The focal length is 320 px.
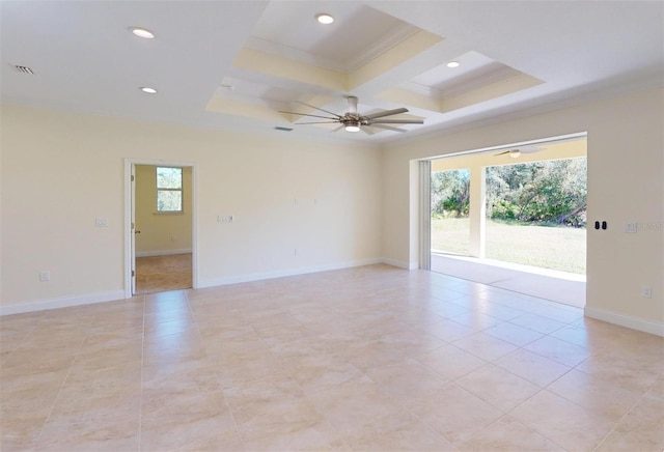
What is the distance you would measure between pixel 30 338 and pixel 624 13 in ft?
19.4

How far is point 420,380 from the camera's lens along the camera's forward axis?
2549 millimetres

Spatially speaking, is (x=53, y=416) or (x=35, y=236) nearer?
(x=53, y=416)

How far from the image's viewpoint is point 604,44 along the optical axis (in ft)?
8.80

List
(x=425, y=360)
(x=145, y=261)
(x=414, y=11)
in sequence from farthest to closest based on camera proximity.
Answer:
(x=145, y=261) > (x=425, y=360) > (x=414, y=11)

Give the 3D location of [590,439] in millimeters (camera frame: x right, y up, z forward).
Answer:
(1528, -1259, 1911)

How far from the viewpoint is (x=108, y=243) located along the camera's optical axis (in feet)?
15.3

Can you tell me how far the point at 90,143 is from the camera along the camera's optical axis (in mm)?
4484

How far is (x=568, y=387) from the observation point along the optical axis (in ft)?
8.03

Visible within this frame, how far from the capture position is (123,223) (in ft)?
15.5

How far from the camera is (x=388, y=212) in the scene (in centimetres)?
726

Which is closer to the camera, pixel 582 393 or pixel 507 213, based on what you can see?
pixel 582 393

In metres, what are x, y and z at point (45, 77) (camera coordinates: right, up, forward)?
(-2.93, 1.52, 3.30)

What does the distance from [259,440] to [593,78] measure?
452 centimetres

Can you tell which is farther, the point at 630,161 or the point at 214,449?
the point at 630,161

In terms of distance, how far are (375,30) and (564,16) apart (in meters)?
1.44

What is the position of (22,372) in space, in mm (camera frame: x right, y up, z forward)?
(-2564, -1215, 2680)

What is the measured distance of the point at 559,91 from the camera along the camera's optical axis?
382cm

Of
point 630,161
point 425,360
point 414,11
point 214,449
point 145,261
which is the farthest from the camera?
point 145,261

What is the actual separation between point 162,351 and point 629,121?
216 inches

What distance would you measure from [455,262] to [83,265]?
7.17m

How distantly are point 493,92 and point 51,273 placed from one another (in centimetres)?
621

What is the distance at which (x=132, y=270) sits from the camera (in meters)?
4.90
